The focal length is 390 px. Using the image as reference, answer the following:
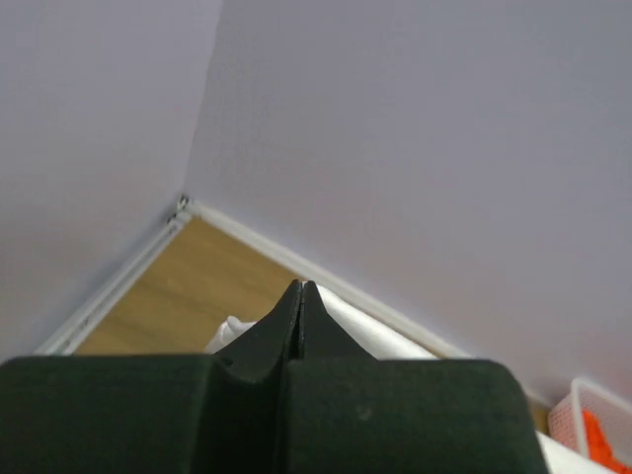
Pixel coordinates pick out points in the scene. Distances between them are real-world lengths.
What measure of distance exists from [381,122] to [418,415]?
568 millimetres

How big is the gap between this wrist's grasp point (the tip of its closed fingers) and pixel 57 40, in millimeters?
306

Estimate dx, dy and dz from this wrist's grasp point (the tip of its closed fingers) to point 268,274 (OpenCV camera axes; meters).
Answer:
(-0.090, 0.043, 0.592)

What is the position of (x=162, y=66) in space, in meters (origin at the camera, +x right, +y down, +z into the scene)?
(-0.187, -0.210, 0.460)

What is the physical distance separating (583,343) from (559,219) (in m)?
0.289

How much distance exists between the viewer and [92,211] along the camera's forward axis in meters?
0.487

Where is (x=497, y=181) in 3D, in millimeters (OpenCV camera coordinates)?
(261, -88, 562)

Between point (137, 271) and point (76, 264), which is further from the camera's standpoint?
point (137, 271)

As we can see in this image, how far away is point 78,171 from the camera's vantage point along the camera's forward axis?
41.7cm

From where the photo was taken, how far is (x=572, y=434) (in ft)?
2.278

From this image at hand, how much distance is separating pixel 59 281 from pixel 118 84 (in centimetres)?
27.5

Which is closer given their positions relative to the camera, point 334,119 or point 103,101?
point 103,101

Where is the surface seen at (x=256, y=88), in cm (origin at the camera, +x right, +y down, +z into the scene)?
(-9.5, -23.4, 58.7)

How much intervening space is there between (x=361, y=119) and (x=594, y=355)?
2.024ft

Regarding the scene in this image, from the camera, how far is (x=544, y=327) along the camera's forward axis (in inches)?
27.91

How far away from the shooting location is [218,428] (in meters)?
0.042

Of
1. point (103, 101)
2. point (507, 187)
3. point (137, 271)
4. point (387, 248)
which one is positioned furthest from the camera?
point (387, 248)

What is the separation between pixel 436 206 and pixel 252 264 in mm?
353

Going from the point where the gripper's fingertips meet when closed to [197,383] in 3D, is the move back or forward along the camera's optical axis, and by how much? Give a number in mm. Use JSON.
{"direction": "back", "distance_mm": 115}

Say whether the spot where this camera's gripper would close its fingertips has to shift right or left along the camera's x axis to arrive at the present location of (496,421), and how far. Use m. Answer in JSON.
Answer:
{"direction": "right", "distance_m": 0.021}

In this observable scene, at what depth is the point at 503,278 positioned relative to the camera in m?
0.669

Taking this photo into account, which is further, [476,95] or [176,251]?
[176,251]

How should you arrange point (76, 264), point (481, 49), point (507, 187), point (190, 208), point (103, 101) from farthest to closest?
point (190, 208) > point (507, 187) > point (76, 264) > point (481, 49) > point (103, 101)

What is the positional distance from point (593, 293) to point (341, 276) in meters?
0.438

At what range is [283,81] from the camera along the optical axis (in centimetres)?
56.7

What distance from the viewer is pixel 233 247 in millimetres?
749

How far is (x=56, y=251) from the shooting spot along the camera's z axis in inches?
18.04
